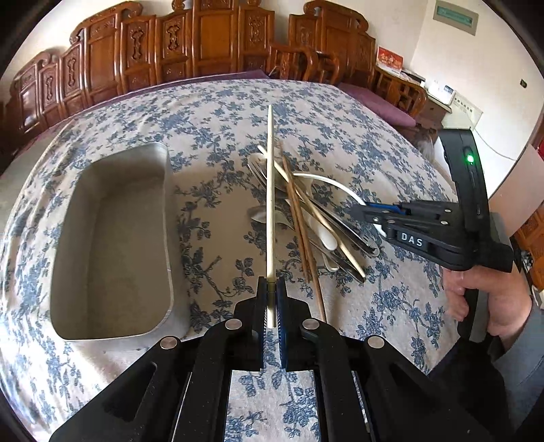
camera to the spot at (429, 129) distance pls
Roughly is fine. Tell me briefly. I'd estimate 116 centimetres.
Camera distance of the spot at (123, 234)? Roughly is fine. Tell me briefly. It's 19 centimetres away.
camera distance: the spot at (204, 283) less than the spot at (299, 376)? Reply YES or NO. NO
